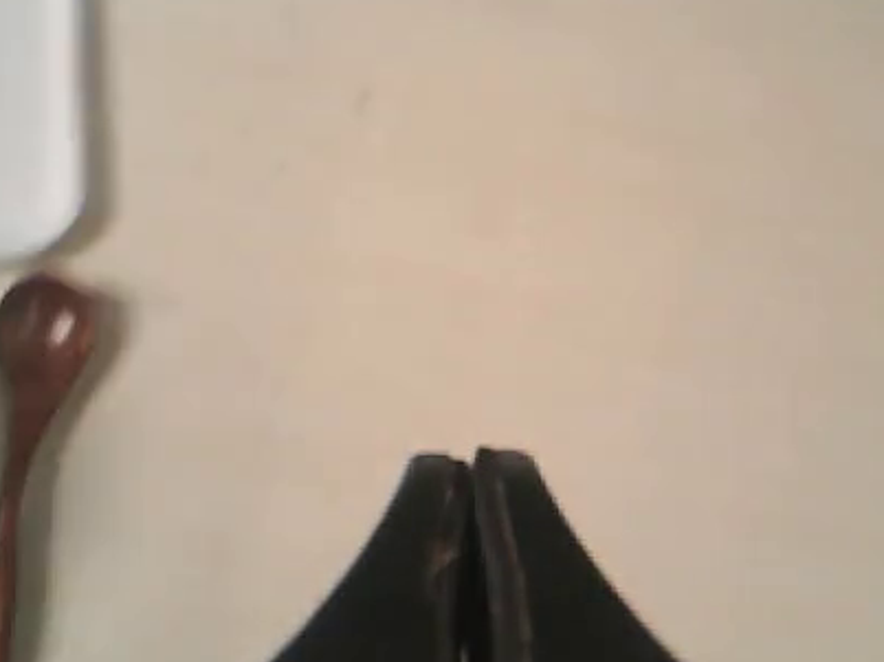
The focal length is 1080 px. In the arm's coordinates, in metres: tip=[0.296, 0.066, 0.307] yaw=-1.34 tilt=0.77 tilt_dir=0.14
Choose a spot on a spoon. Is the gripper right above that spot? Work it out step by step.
Spoon: pixel (45, 324)
Going straight down, the gripper lands at: (382, 659)
Gap right in the picture: about -0.141 m
Gap up in the picture: about 0.124 m
Picture right, in the arm's axes = (cos(yaw), sin(yaw)) = (cos(-1.34), sin(-1.34)) = (0.229, -0.973)
Picture up, in the arm's axes = (-sin(yaw), cos(yaw)) = (0.973, 0.229)
Move = gap right * picture right + gap up * picture up = -0.141 * (0.229, -0.973) + 0.124 * (0.973, 0.229) = (0.088, 0.166) m
New position = tip + move = (0.296, 0.066) + (0.088, 0.166) = (0.384, 0.232) m
Length of the move = sqrt(0.088^2 + 0.166^2) = 0.188 m
Lined up (within 0.02 m)? 0.188 >= 0.02, so no
